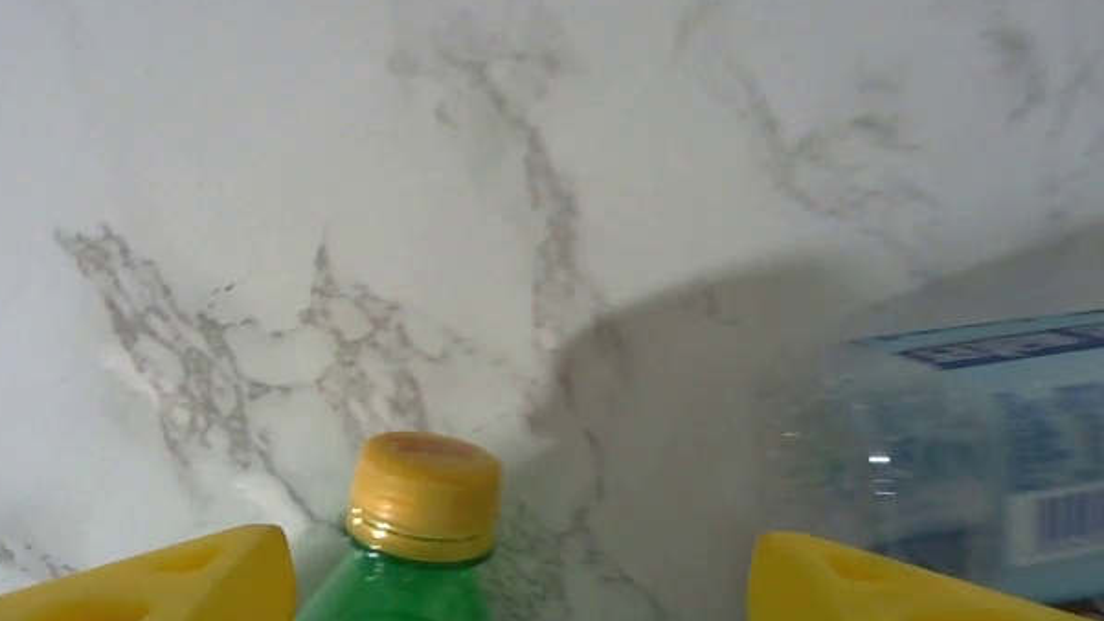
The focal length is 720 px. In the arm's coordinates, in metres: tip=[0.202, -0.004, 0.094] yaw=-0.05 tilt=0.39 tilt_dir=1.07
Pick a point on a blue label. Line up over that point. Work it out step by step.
Blue label: pixel (976, 436)
Spot straight below the gripper: (477, 446)
Gap right in the image ≈ 0.095 m
Gap up in the image ≈ 0.004 m
Image right, in the arm's axes = (cos(yaw), sin(yaw)) = (cos(-0.05), sin(-0.05)) = (0.999, -0.050)
Image up, in the arm's axes = (-sin(yaw), cos(yaw)) = (0.050, 0.999)
Move = gap right × image right + gap up × image up = 0.095 × (0.999, -0.050) + 0.004 × (0.050, 0.999) = (0.095, -0.001) m
Target = tip + move = (0.202, -0.004) + (0.095, -0.001) = (0.297, -0.005) m
Length of the move = √(0.095² + (-0.001)²) = 0.095 m
Already lined up (within 0.02 m)? 0.095 ≥ 0.02, so no
